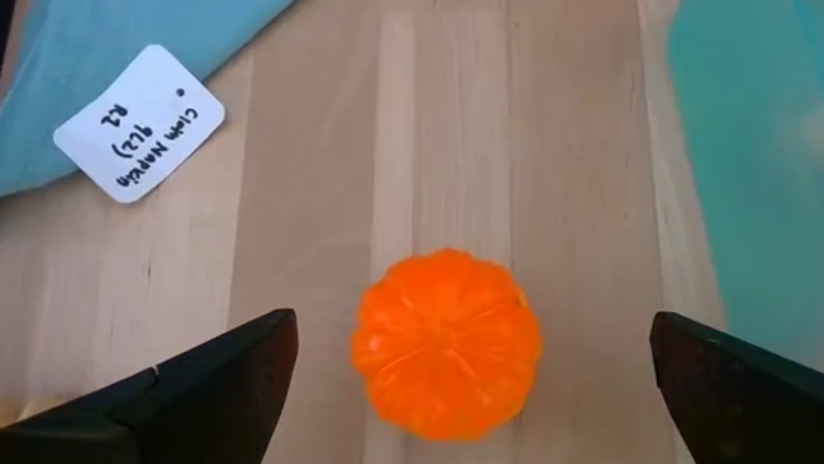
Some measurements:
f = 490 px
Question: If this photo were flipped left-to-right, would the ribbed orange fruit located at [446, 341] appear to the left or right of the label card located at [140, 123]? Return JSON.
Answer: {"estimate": "left"}

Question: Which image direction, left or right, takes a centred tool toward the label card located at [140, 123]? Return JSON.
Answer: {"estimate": "left"}

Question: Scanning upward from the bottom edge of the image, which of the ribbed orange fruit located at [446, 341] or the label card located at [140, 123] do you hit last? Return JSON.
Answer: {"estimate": "the label card"}

